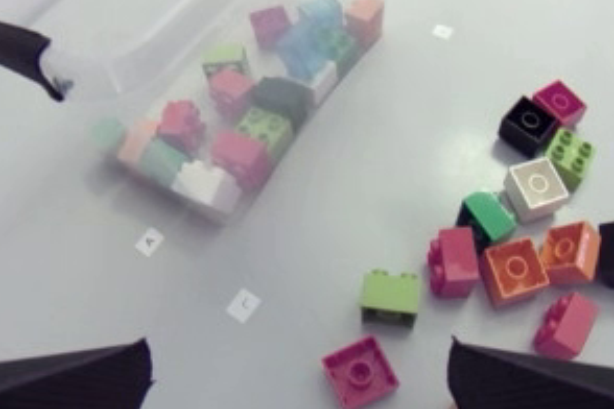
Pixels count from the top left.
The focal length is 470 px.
Across, is the red duplo brick located at [360, 370] bigger than 7 centimetres?

No.

